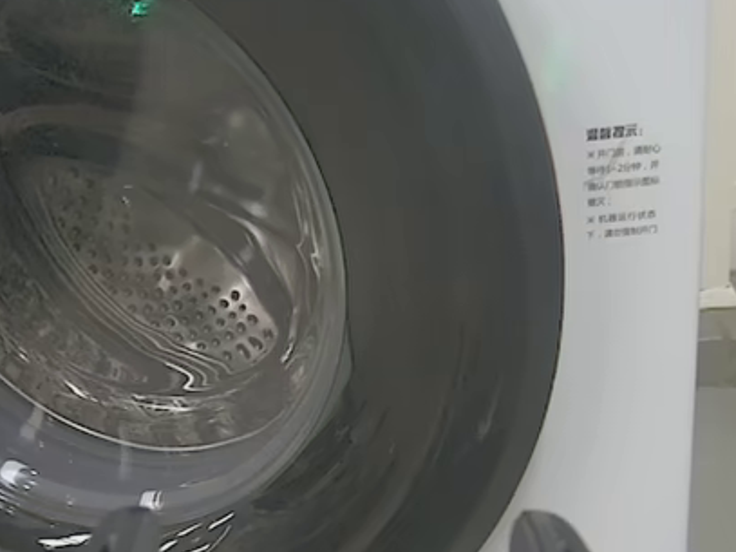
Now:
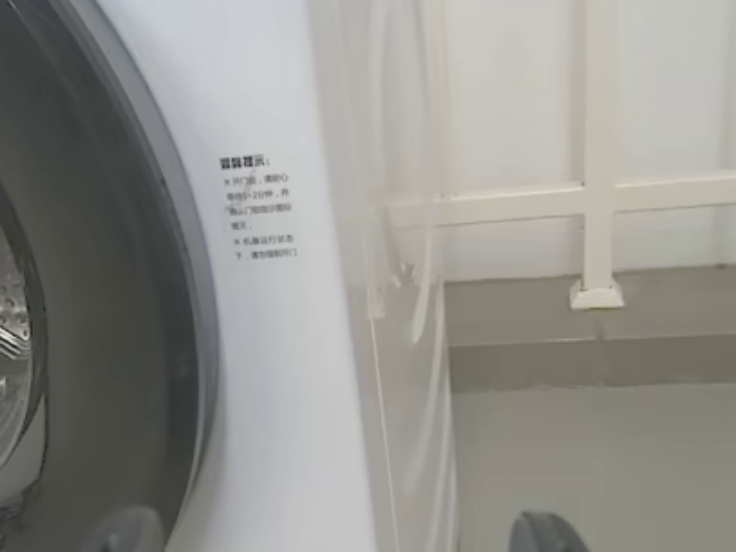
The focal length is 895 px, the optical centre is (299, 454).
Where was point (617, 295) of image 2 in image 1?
[735, 295]
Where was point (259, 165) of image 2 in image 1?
[631, 136]
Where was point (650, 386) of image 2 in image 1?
out of view
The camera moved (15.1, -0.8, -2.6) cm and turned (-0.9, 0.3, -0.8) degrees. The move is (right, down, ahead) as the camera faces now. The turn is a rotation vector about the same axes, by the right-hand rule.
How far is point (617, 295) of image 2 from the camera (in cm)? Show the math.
Match in image 1: (735, 295)
Lens distortion: small
With the camera's turn undone = (735, 295) rotated by (0.9, -0.3, 0.8) degrees = (733, 287)
Shift in x = 733 - 617 = 116 px
Pixels from centre = 733 - 299 = 434 px
Depth = (focal length * move right - pixels from centre * move ahead) / shift = (895 * 15.1 - 434 * (-2.6)) / 116 = (13514.5 - (-1128.4)) / 116 = 14642.9 / 116 = 126.2 cm
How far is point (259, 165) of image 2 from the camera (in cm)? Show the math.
Match in image 1: (631, 136)
Lens distortion: small
With the camera's turn undone = (631, 136) rotated by (0.9, -0.3, 0.8) degrees = (632, 125)
Shift in x = 632 - 259 = 373 px
Pixels from centre = 632 - 299 = 333 px
Depth = (focal length * move right - pixels from centre * move ahead) / shift = (895 * 15.1 - 333 * (-2.6)) / 373 = (13514.5 - (-865.8)) / 373 = 14380.3 / 373 = 38.6 cm
